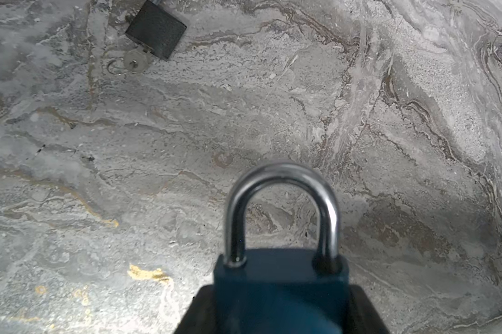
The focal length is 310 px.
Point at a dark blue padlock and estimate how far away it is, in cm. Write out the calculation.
Position in the image: (280, 290)
Opposite edges: (214, 276), (348, 276)
Size in pixels = 348 - 214 = 134 px
True size: about 3.5 cm
Distance = focal length * true size / size in pixels = 310 * 3.5 / 134 = 8.1 cm
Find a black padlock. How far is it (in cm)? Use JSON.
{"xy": [155, 29], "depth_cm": 21.7}
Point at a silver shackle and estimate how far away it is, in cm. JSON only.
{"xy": [329, 214], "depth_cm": 8.3}
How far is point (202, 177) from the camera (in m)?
0.235
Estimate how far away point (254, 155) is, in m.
0.252
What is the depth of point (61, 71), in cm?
20.4
